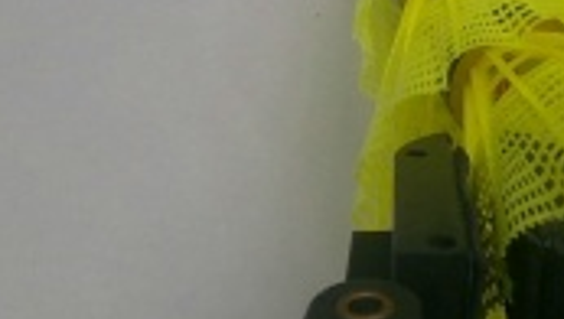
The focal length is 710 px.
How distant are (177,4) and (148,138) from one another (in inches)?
1.48

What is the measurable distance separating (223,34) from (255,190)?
42mm

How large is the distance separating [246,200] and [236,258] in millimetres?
13

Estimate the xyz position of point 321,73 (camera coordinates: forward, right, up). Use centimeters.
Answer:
(16.1, 0.9, 2.0)

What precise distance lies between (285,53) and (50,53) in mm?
51

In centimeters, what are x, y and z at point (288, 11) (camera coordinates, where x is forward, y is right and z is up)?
(17.1, 0.2, 3.5)

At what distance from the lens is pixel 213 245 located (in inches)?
5.51

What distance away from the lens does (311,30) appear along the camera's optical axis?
0.168m

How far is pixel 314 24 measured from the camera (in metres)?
0.169

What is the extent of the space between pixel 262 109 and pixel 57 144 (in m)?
0.041

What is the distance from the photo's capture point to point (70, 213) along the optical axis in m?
0.145

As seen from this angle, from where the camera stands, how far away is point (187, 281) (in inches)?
5.37

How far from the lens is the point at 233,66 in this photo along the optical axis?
0.163m

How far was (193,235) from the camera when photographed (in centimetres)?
14.1

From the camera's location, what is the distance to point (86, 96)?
0.160m

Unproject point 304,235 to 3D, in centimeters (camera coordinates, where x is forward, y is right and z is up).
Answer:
(14.0, 0.5, -1.5)

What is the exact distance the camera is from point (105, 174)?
0.490 ft
